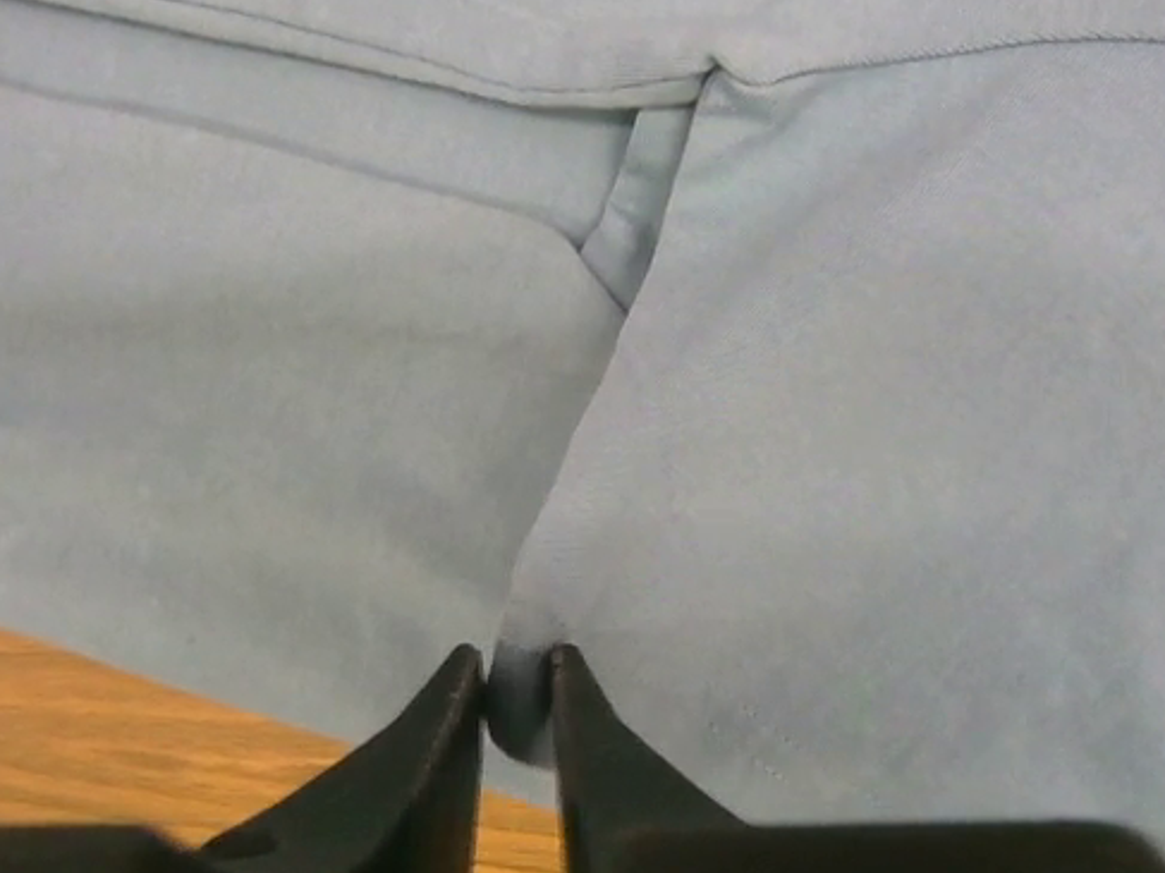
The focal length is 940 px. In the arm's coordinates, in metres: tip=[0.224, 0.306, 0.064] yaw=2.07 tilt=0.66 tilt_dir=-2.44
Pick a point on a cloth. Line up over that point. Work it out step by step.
Cloth: at (245, 395)
Going straight down, the gripper lands at: (545, 612)
Error right in the picture ≈ -0.064 m
Error up in the picture ≈ 0.039 m
Picture right, in the arm's axes = (cos(yaw), sin(yaw)) = (cos(2.07), sin(2.07)) = (-0.479, 0.878)
Picture up, in the arm's axes = (-sin(yaw), cos(yaw)) = (-0.878, -0.479)
Move = error right × picture right + error up × picture up = -0.064 × (-0.479, 0.878) + 0.039 × (-0.878, -0.479) = (-0.004, -0.075) m
New position = tip + move = (0.224, 0.306) + (-0.004, -0.075) = (0.220, 0.231) m
Distance to move = √((-0.004)² + (-0.075)²) = 0.075 m
Lined up before the move (within 0.02 m)? 0.075 ≥ 0.02, so no
